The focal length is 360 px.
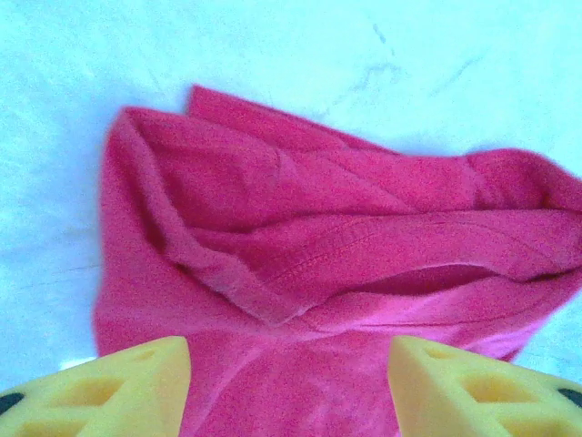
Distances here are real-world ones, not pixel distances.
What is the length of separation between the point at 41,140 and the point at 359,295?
0.131m

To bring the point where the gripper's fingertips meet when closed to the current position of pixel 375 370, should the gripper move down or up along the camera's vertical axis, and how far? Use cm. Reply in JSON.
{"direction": "down", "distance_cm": 3.9}

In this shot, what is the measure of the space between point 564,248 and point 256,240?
17.9cm

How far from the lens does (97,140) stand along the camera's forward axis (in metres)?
0.121

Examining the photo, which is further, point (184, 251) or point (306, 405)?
point (306, 405)

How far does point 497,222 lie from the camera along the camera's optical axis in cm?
18.6

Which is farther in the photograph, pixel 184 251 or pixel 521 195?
pixel 521 195

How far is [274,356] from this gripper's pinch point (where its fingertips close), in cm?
7.0

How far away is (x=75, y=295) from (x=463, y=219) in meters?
0.175

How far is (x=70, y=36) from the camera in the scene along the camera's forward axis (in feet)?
0.362

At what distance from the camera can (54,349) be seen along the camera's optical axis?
13.1cm

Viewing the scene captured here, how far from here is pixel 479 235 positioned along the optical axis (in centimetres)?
17.8

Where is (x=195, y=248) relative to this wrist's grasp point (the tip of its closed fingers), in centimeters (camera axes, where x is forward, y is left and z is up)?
(3.0, 3.2, 2.5)

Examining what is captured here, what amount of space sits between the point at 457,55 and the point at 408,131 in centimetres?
4.7

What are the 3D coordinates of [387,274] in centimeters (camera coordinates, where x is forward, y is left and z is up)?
(15.6, -4.5, -2.4)

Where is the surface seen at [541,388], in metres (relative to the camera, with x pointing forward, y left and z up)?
(0.063, -0.046, -0.030)

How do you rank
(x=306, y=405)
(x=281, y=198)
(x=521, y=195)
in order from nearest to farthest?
(x=281, y=198)
(x=306, y=405)
(x=521, y=195)

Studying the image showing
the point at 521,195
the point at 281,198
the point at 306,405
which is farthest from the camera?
the point at 521,195

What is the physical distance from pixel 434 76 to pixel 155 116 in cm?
13.7

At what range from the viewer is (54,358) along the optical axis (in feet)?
0.433

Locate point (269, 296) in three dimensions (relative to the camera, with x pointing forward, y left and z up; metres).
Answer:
(0.134, 0.006, -0.029)

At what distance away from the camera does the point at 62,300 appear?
12.8 centimetres

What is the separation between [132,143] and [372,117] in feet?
0.351

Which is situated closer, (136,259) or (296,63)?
(136,259)

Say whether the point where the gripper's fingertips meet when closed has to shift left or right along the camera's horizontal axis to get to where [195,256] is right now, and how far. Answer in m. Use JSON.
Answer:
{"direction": "left", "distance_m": 0.032}

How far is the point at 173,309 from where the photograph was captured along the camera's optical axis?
12.3cm

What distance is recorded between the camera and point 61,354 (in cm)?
13.3
